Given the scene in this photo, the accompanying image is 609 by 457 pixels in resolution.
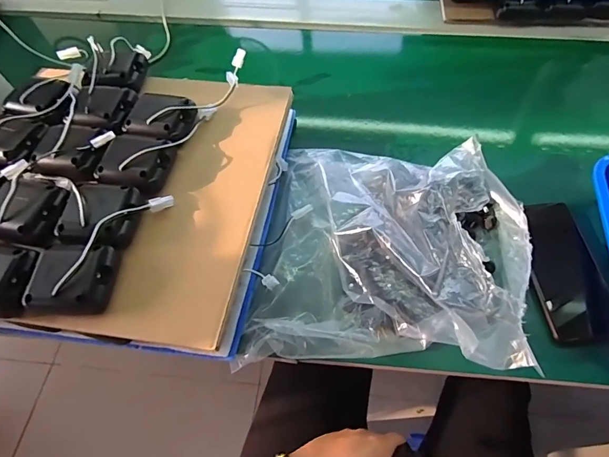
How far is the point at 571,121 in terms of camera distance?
79.3 centimetres

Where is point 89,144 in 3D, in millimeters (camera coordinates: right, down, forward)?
(-231, -91, 451)

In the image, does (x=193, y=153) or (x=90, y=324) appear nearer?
(x=90, y=324)

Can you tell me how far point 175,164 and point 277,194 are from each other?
0.400 ft

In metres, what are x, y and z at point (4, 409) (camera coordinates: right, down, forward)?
(-0.877, 0.534, 1.245)

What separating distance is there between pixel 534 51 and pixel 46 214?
31.56 inches

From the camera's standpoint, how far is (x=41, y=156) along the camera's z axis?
0.450 m

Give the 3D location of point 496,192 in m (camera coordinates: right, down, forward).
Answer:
(0.230, -0.043, 0.459)

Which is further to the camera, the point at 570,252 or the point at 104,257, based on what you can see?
the point at 570,252

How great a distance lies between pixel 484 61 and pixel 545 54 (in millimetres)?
106

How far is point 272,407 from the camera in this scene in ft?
1.871

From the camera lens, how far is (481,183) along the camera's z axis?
40.8 cm

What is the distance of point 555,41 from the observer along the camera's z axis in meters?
0.668

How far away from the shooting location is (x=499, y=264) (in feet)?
1.417

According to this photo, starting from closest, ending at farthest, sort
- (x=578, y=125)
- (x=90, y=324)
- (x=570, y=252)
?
(x=90, y=324), (x=570, y=252), (x=578, y=125)

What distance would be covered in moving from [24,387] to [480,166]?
146.3 centimetres

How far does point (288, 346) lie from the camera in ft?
1.345

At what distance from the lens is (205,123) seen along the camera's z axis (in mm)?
496

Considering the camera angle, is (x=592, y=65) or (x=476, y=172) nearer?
(x=476, y=172)

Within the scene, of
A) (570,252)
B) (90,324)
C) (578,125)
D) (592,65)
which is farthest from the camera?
(578,125)

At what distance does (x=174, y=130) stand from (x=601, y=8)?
0.680 meters

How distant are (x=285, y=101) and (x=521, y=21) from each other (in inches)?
17.45

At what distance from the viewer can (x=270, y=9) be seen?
30.06 inches
